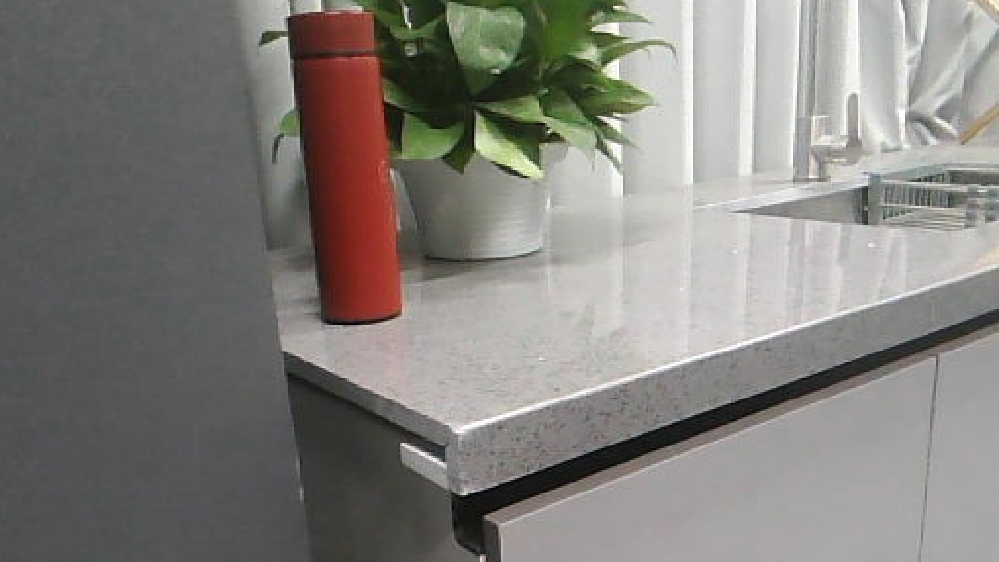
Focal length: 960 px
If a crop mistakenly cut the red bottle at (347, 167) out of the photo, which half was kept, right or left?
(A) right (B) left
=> (A)
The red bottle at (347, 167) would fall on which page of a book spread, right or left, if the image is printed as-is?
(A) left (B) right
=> (A)
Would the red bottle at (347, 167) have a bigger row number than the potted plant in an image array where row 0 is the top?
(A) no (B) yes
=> (B)
